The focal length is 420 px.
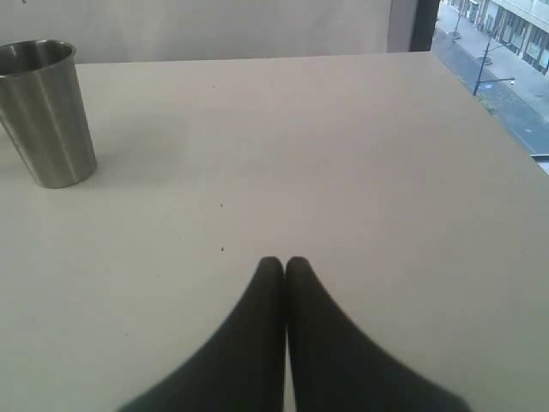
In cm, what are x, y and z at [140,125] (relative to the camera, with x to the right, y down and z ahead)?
(-17.0, -7.9, 54.2)

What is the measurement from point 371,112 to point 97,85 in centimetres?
41.2

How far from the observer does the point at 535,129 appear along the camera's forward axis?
1957 millimetres

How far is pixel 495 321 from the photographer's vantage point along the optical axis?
11.72 inches

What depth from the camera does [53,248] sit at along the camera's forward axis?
0.36 metres

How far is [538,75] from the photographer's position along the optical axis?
7.807 ft

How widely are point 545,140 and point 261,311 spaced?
216.6 centimetres

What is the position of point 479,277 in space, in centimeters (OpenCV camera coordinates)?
(15.9, 7.0, 33.0)

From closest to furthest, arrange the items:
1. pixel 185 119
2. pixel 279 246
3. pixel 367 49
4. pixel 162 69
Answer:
pixel 279 246 < pixel 185 119 < pixel 162 69 < pixel 367 49

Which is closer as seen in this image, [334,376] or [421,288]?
[334,376]

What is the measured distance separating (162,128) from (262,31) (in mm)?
347

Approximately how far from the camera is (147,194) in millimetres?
423

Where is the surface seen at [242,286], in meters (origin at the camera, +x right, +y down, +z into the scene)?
(-0.024, 0.076, 0.325)

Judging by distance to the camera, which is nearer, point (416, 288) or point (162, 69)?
point (416, 288)

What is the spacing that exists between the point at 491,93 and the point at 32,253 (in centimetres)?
237.2

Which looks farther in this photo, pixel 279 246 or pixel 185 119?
pixel 185 119

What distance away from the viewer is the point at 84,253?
0.36 meters

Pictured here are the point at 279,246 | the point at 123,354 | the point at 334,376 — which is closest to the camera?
the point at 334,376

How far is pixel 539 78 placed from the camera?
7.729ft

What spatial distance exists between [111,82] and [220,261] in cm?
43.6

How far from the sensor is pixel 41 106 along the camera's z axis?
37.9cm

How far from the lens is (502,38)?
2.37m

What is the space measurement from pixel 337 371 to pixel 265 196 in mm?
355
